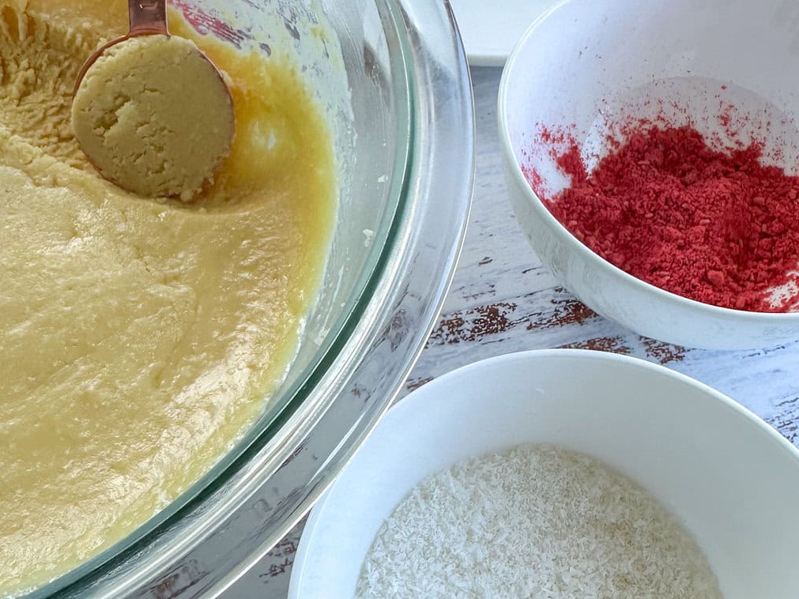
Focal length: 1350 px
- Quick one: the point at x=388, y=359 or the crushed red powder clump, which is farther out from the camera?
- The crushed red powder clump
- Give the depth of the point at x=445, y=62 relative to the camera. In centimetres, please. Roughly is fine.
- 29 cm
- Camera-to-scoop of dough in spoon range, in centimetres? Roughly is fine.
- 31 cm
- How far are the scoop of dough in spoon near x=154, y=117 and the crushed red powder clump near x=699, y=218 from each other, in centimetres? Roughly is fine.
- 14 cm
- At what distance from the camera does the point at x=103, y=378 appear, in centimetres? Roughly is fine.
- 28 cm
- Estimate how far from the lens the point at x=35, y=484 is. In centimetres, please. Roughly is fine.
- 27 cm
